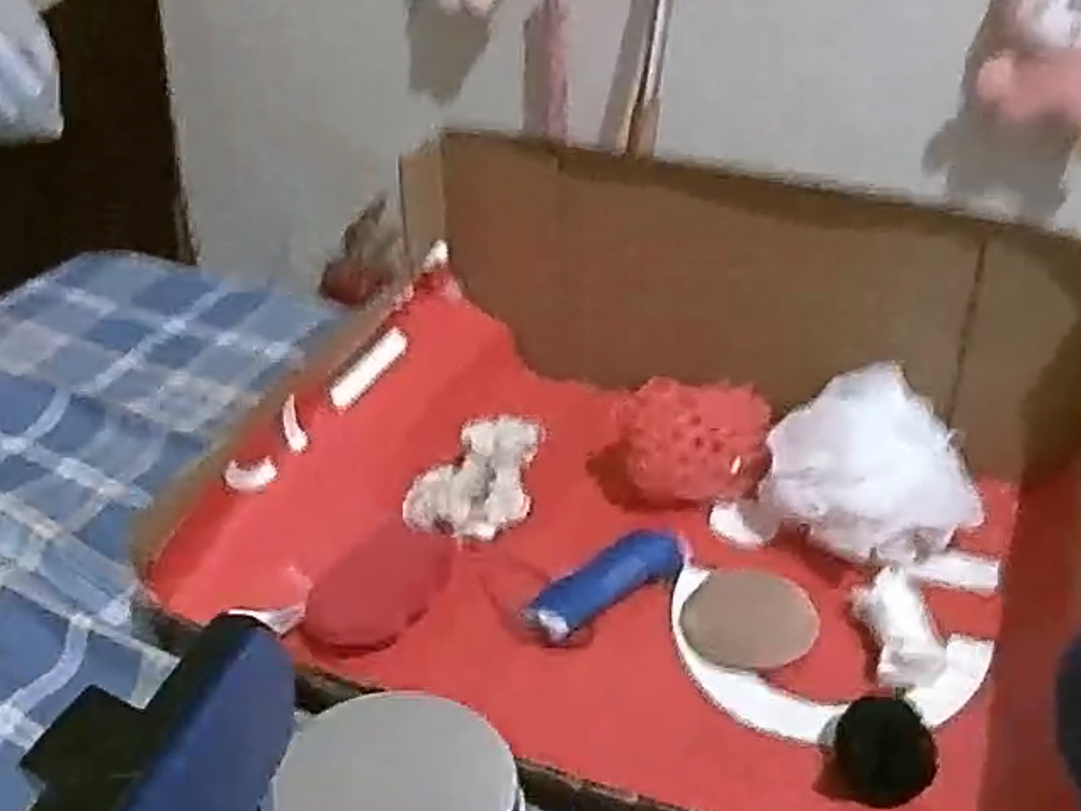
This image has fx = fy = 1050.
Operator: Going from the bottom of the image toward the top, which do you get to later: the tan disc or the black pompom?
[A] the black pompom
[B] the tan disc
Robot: B
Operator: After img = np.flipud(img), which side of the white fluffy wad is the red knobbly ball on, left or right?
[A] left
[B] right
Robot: A
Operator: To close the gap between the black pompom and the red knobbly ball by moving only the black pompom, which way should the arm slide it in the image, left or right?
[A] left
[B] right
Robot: A
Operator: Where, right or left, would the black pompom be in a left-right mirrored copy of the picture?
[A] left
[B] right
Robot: A
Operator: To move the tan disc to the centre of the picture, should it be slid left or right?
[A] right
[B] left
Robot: B
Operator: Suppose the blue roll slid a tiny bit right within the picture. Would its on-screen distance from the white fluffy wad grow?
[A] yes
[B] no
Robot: B
